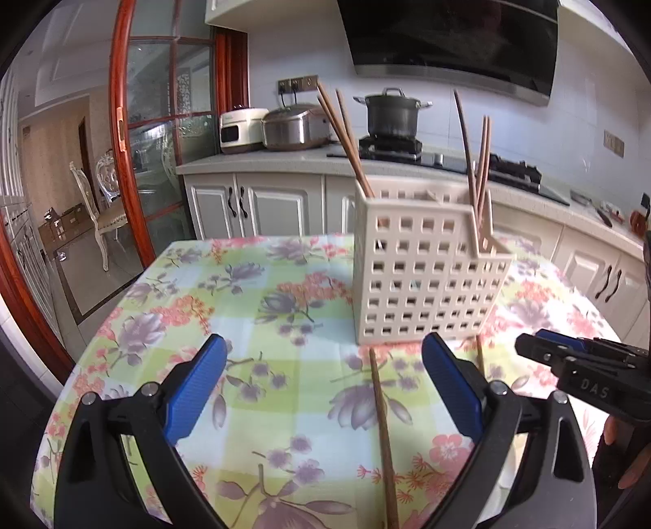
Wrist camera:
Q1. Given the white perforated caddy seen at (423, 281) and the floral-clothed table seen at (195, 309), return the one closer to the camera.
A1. The white perforated caddy sits closer.

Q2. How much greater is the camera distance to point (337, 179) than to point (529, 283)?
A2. Around 39.9 centimeters deeper.

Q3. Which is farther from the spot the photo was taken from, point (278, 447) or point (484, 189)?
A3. The farther one is point (484, 189).

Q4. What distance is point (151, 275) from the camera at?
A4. The camera is 35.8 centimeters from point (151, 275).

